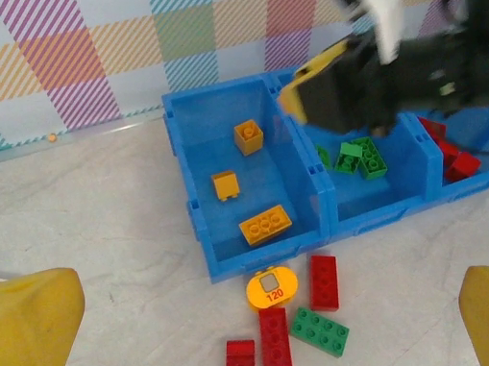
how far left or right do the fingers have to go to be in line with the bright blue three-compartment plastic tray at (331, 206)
8cm to the right
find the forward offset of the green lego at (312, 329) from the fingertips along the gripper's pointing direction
About 23cm
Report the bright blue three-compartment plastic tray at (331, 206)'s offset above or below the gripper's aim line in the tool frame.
19cm down
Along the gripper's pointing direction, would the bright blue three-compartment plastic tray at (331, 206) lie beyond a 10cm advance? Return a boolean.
True
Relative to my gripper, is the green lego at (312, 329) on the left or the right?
Right
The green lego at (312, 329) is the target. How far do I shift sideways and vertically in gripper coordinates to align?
5cm to the right, 31cm down
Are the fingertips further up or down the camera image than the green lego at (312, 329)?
Up
